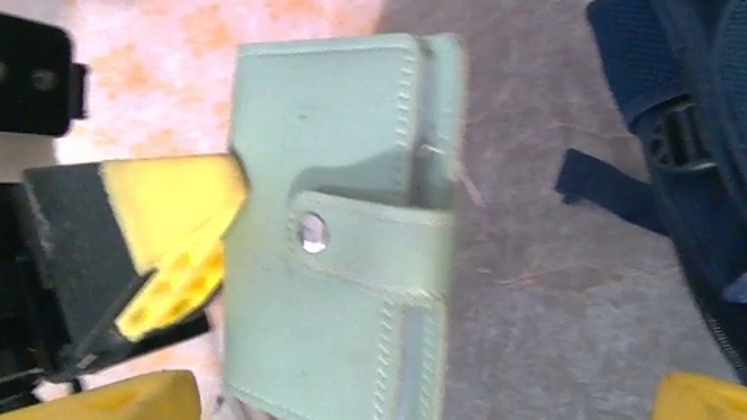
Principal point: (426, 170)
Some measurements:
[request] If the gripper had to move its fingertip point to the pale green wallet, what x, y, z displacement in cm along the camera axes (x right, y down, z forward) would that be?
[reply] (-2.0, -4.6, 6.4)
